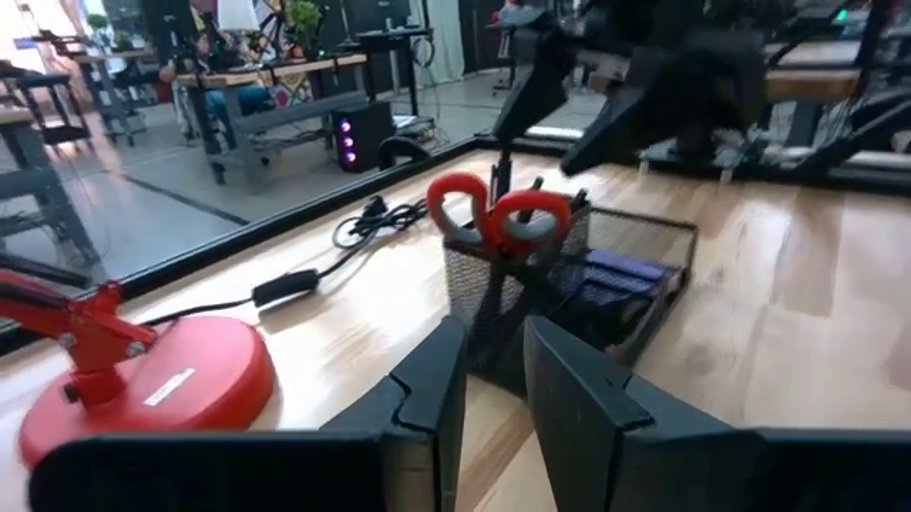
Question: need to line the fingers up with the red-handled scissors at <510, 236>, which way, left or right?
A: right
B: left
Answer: A

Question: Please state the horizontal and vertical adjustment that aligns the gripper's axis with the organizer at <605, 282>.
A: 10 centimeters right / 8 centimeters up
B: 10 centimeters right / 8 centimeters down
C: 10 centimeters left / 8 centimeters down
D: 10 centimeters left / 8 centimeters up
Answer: B

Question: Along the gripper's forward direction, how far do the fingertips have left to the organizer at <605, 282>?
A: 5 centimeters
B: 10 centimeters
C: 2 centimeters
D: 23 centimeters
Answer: D

